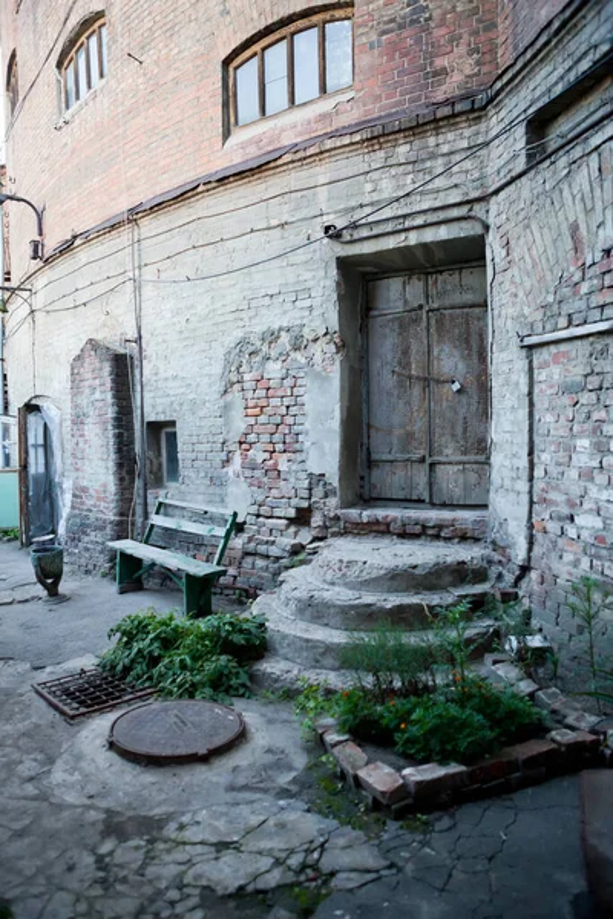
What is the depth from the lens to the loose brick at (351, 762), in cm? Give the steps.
Edges: (333, 747), (356, 776)
Physical span across the view ≈ 18.9 cm
Span in pixels = √((356 − 333)² + (776 − 747)²) = 37 px
Focal length ≈ 640 px
Distance from the camera = focal length × physical span / span in pixels = 640 × 18.9 / 37 = 326.9 cm
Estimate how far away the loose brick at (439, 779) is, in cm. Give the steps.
Edges: (405, 784), (467, 775)
Physical span across the view ≈ 29.7 cm
Span in pixels = √((467 − 405)² + (784 − 775)²) = 63 px
Distance from the camera = focal length × physical span / span in pixels = 640 × 29.7 / 63 = 301.7 cm
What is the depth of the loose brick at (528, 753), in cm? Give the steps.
Edges: (506, 759), (558, 747)
Physical span across the view ≈ 26.7 cm
Span in pixels = √((558 − 506)² + (759 − 747)²) = 53 px
Distance from the camera = focal length × physical span / span in pixels = 640 × 26.7 / 53 = 322.4 cm
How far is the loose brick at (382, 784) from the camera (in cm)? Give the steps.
Edges: (370, 763), (395, 805)
Physical span across the view ≈ 22.9 cm
Span in pixels = √((395 − 370)² + (805 − 763)²) = 49 px
Distance from the camera = focal length × physical span / span in pixels = 640 × 22.9 / 49 = 299.1 cm
